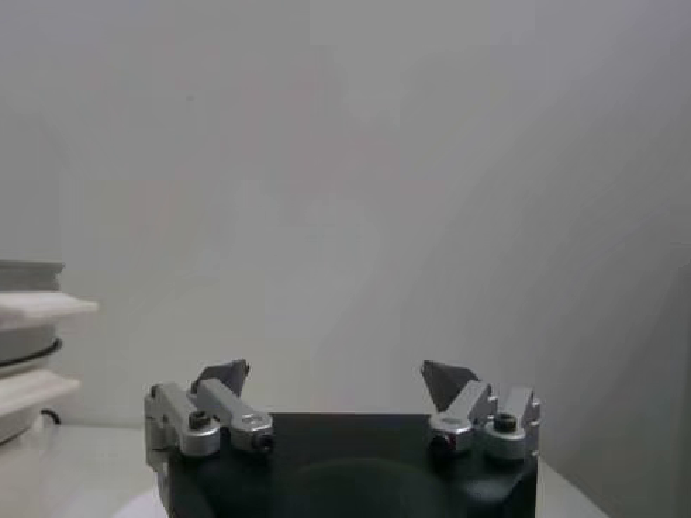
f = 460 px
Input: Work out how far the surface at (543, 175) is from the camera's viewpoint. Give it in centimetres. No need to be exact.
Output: About 64cm
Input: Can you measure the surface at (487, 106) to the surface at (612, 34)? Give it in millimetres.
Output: About 194mm
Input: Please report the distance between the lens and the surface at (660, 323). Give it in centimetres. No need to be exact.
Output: About 66cm
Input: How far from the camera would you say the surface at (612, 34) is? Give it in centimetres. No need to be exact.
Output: About 65cm
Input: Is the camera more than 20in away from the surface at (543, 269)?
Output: Yes
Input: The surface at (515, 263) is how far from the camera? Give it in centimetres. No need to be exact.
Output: About 64cm
